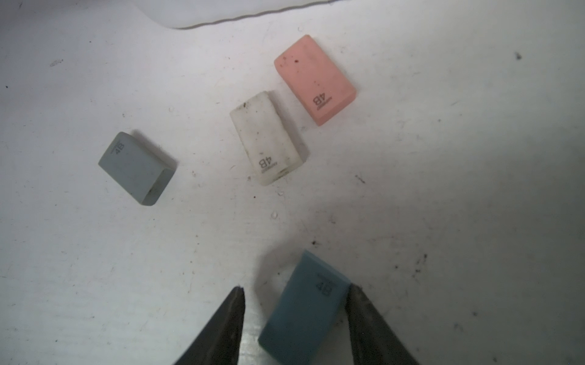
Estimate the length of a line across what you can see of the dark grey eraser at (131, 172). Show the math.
Real size ≈ 2.6 cm
Endpoints: (121, 186), (150, 151)
Apparent size = √((150 − 121)² + (186 − 151)²) = 45 px
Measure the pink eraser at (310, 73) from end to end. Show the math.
Real size ≈ 4.5 cm
Endpoints: (289, 47), (339, 110)
Apparent size = √((339 − 289)² + (110 − 47)²) = 80 px
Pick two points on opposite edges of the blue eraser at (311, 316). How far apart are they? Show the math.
Real size ≈ 2.5 cm
Endpoints: (279, 299), (330, 326)
Apparent size = √((330 − 279)² + (326 − 299)²) = 58 px
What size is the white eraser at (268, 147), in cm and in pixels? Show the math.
Real size ≈ 4.5 cm
Endpoints: (245, 102), (283, 175)
Apparent size = √((283 − 245)² + (175 − 102)²) = 82 px
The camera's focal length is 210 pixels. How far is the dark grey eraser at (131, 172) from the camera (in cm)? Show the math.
Depth = focal length × real size ÷ apparent size = 210 × 2.6 ÷ 45 = 12.1 cm
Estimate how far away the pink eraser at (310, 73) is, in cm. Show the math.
Depth = focal length × real size ÷ apparent size = 210 × 4.5 ÷ 80 = 11.8 cm
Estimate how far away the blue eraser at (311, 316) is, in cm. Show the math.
Depth = focal length × real size ÷ apparent size = 210 × 2.5 ÷ 58 = 9.1 cm
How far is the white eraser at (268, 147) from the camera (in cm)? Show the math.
Depth = focal length × real size ÷ apparent size = 210 × 4.5 ÷ 82 = 11.5 cm
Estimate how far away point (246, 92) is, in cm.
12.7
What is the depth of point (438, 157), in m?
0.101
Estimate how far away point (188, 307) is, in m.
0.112
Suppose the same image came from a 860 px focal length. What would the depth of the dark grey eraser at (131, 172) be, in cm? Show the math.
Depth = focal length × real size ÷ apparent size = 860 × 2.6 ÷ 45 = 49.7 cm
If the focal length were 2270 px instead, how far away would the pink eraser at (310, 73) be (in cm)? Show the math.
Depth = focal length × real size ÷ apparent size = 2270 × 4.5 ÷ 80 = 127.7 cm
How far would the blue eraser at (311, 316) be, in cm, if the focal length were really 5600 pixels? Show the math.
Depth = focal length × real size ÷ apparent size = 5600 × 2.5 ÷ 58 = 241.4 cm
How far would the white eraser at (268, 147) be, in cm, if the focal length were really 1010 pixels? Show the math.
Depth = focal length × real size ÷ apparent size = 1010 × 4.5 ÷ 82 = 55.4 cm
